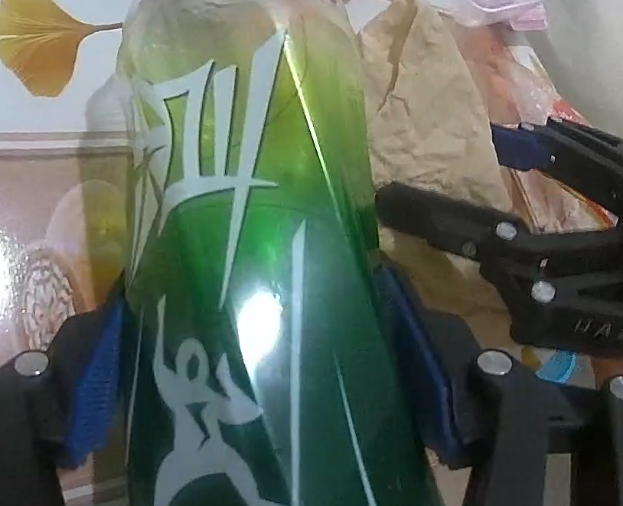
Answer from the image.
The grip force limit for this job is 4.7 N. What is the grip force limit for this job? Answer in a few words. 4.7 N
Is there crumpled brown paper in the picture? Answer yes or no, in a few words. Yes, there is.
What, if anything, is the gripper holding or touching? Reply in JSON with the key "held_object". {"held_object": "green bottle"}
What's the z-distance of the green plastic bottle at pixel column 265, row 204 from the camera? approx. 8.7 cm
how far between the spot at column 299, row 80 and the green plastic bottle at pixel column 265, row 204 approx. 2.9 cm
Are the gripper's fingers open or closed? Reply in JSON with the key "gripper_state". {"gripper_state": "open"}
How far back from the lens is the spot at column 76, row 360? approx. 8.0 cm
